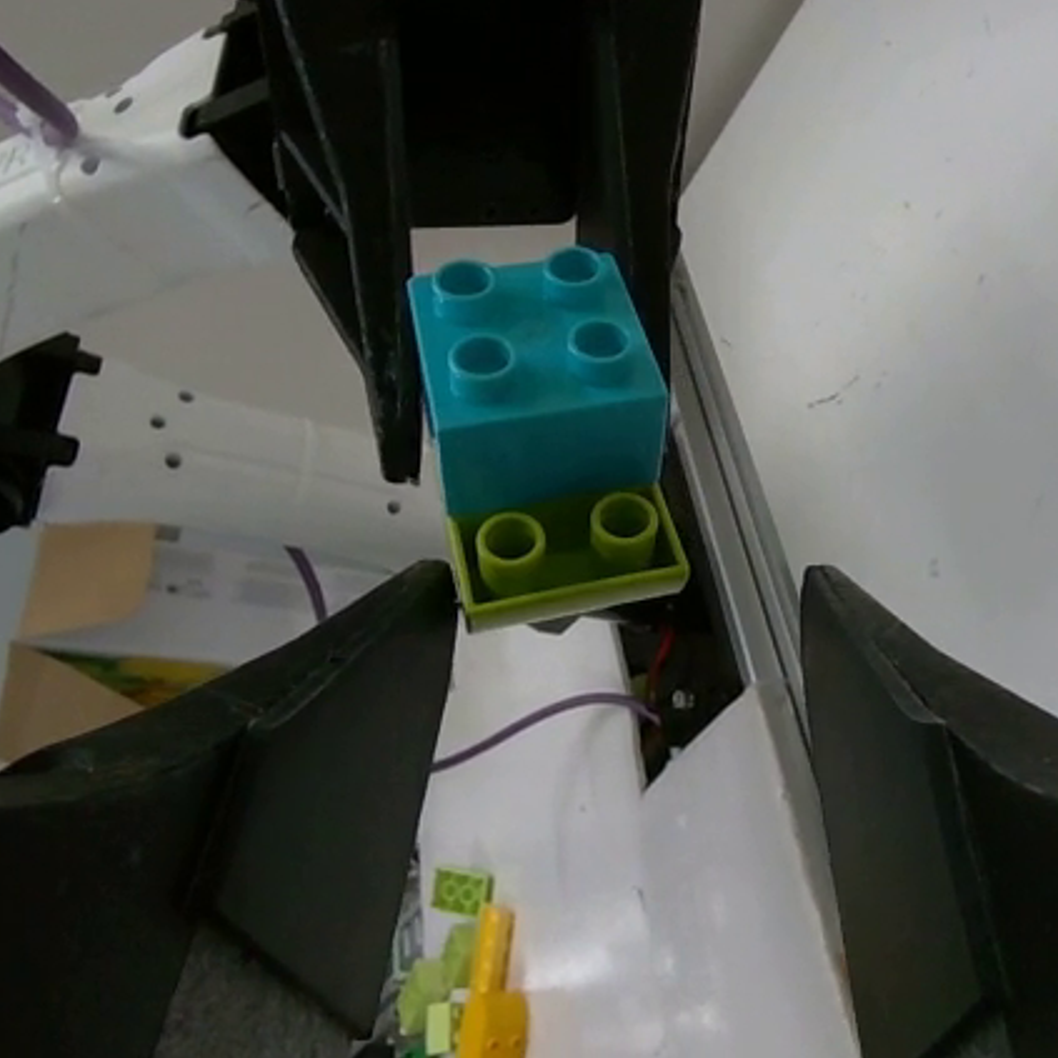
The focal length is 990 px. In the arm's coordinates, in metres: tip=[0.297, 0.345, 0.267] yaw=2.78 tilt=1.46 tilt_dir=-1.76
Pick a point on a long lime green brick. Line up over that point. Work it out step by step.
Long lime green brick: at (571, 556)
Spot straight below the gripper: (623, 581)
Gap right in the picture ≈ 0.005 m, ignoring height (the point only appears left of the landing spot because of the viewpoint)
Gap up in the picture ≈ 0.000 m
Picture right, in the arm's axes = (cos(yaw), sin(yaw)) = (cos(2.78), sin(2.78)) = (-0.935, 0.354)
Picture up, in the arm's axes = (-sin(yaw), cos(yaw)) = (-0.354, -0.935)
Move = gap right × picture right + gap up × picture up = 0.005 × (-0.935, 0.354) + 0.000 × (-0.354, -0.935) = (-0.005, 0.002) m
Goal = tip + move = (0.297, 0.345) + (-0.005, 0.002) = (0.292, 0.347) m
Distance to move = √((-0.005)² + 0.002²) = 0.005 m
Already lined up (within 0.02 m)? 0.005 < 0.02, so yes
